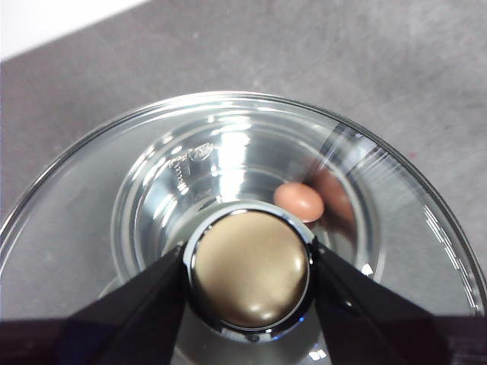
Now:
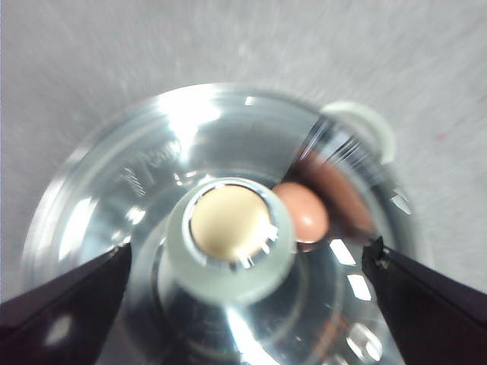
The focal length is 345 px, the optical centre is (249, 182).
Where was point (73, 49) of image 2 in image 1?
[122, 77]
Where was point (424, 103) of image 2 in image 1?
[399, 129]
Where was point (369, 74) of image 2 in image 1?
[355, 106]
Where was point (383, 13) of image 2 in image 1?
[368, 59]
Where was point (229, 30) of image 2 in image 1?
[245, 67]
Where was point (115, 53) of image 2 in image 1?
[155, 82]
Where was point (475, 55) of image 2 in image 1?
[442, 94]
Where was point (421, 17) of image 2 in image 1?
[399, 63]
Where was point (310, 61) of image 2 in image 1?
[308, 94]
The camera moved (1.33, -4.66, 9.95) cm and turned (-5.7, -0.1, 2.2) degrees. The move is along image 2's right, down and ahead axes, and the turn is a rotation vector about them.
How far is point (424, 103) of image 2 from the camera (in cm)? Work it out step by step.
Same point in image 1: (399, 129)
Lens distortion: small
Without the rotation = (399, 129) rotated by (5.7, 0.1, -2.2) degrees = (400, 87)
Disparity in x = 400 - 424 = -24 px
Pixels from centre = 400 - 249 = 151 px
Depth = (focal length · move right - pixels from centre · move ahead) / disparity = (345 · 1.33 - 151 · 9.95) / (-24) = (458.85 - 1502.45) / (-24) = -1043.6 / (-24) = 43.5 cm
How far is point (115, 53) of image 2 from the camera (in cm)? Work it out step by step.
Same point in image 1: (155, 82)
Lens distortion: small
Without the rotation = (155, 82) rotated by (5.7, 0.1, -2.2) degrees = (148, 47)
Disparity in x = 148 - 115 = 33 px
Pixels from centre = 148 - 249 = -101 px
Depth = (focal length · move right - pixels from centre · move ahead) / disparity = (345 · 1.33 - (-101) · 9.95) / 33 = (458.85 - (-1004.95)) / 33 = 1463.8 / 33 = 44.4 cm
